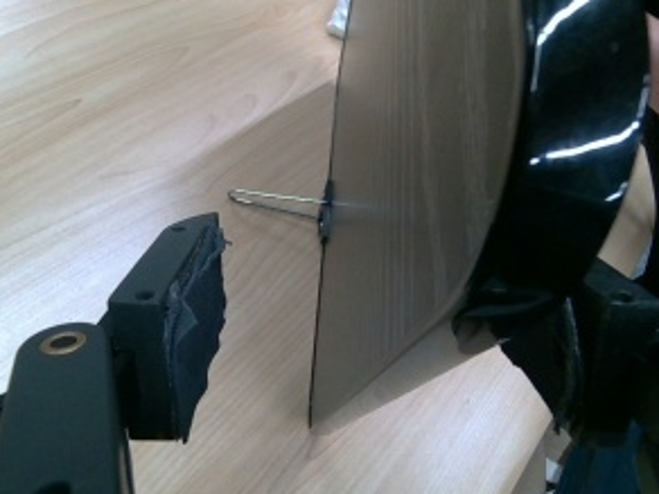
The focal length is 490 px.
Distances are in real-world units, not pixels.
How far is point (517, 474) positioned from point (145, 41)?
429 mm

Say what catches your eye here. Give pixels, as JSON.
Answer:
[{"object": "thin wire stand", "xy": [274, 201]}]

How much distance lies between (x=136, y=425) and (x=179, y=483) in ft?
0.757

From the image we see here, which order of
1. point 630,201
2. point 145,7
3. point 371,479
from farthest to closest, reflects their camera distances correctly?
point 630,201 > point 145,7 > point 371,479

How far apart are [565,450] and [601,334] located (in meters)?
0.373

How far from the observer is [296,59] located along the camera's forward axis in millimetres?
425

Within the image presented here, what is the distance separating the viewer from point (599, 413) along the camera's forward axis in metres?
0.079

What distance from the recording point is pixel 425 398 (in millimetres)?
356

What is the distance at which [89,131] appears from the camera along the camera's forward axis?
0.327 meters

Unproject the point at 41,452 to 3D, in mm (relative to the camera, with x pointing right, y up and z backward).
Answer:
(-31, -22, -50)

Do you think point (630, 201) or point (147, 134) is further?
point (630, 201)

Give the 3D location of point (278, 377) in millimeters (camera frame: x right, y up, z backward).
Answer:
(-33, -85, -318)

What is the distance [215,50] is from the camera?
0.394 m

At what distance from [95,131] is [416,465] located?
31.6cm

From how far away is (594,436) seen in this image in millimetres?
81

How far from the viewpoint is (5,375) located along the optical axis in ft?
0.847

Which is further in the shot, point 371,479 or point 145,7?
point 145,7

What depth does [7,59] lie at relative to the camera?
32.2cm
